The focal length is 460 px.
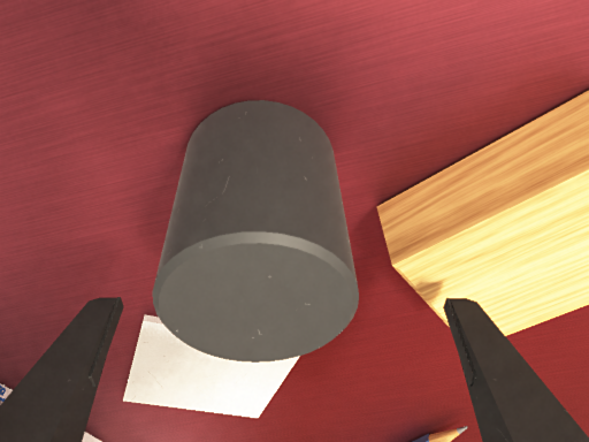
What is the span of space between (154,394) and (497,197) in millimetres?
182

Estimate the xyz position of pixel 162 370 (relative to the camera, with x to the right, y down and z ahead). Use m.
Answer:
(-0.060, 0.068, 0.209)

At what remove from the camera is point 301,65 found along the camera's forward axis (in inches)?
4.66

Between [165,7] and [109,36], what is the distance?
0.016 metres

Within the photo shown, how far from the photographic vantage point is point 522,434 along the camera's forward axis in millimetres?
89

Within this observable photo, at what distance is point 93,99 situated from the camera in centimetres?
12.2

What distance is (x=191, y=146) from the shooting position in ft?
0.400

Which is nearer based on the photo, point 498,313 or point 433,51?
point 433,51

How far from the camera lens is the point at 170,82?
0.394 feet

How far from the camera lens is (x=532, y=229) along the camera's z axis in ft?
0.398

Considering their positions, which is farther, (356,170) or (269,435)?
(269,435)

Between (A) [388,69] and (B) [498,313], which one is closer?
(A) [388,69]

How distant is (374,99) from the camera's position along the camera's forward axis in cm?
12.6

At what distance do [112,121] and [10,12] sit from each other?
0.033 meters

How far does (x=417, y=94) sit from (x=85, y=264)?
0.125 m

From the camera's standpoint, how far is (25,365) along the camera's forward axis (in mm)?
207

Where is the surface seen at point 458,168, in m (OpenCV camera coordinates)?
(0.049, -0.016, 0.137)
